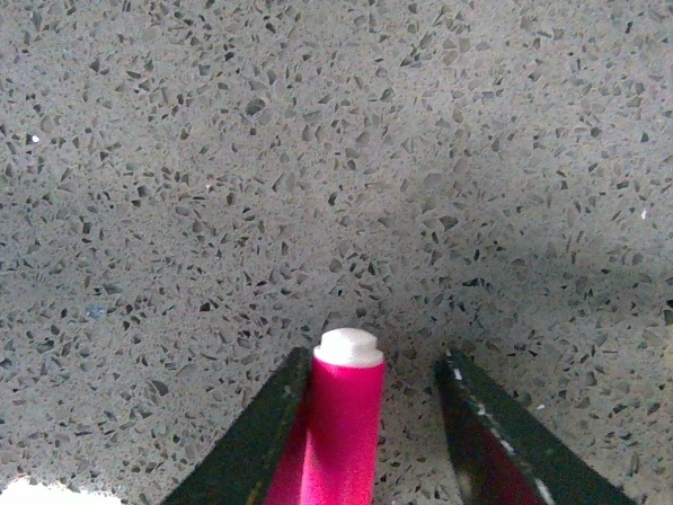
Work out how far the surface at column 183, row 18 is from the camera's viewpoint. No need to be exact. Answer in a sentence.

It's roughly 4 inches from the lens.

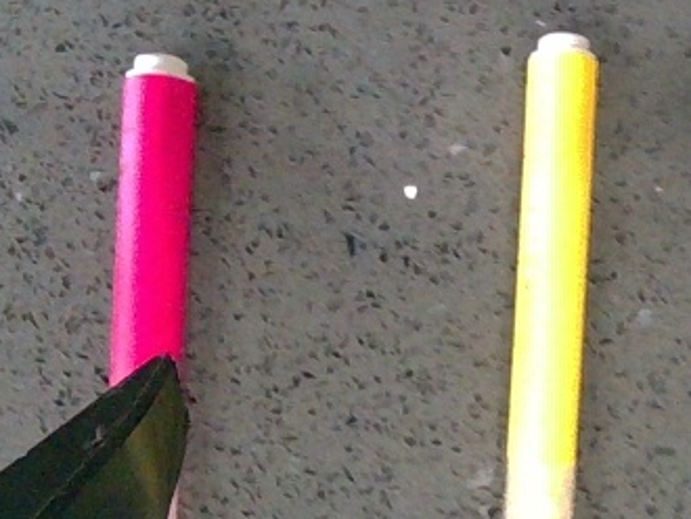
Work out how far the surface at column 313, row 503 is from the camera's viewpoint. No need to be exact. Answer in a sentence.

It's roughly 8 inches from the lens.

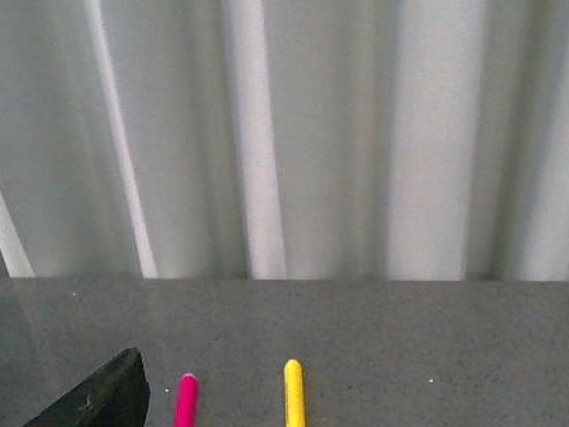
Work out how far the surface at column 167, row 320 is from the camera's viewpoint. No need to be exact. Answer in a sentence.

It's roughly 23 inches from the lens.

